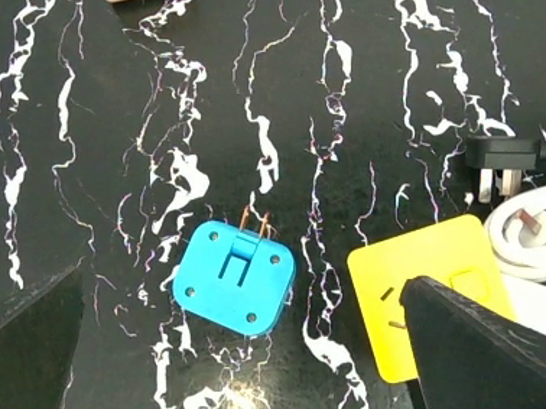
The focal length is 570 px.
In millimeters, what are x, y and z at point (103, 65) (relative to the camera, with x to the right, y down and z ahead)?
(-122, -99, 400)

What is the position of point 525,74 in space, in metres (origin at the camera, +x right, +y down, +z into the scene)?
(0.155, -0.080, 0.353)

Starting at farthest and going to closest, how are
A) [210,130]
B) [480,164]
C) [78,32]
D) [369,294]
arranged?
[78,32] > [210,130] > [480,164] > [369,294]

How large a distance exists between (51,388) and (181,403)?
0.215 meters

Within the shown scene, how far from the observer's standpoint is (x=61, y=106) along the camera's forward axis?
395 millimetres

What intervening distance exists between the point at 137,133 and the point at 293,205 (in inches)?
4.70

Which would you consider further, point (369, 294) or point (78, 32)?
point (78, 32)

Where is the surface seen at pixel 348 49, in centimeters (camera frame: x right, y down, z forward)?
(5.0, -10.2, 37.5)

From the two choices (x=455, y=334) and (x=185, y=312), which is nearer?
(x=455, y=334)

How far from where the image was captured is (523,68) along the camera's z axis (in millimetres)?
354

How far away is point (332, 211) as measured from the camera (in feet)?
1.135

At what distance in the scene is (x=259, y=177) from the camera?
0.359 m

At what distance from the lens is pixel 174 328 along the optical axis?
1.115 ft

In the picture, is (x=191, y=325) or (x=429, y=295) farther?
(x=191, y=325)

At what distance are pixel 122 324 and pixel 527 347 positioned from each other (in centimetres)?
28.9

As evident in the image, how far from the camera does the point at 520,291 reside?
279mm

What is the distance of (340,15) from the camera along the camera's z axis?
38.3 cm

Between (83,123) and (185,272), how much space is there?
138mm

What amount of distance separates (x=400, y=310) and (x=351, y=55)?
195 millimetres

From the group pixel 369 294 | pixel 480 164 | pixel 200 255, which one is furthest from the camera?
pixel 200 255

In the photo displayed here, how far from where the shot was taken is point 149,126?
380mm

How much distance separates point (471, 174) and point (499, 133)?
31 mm

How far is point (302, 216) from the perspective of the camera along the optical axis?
1.141 feet
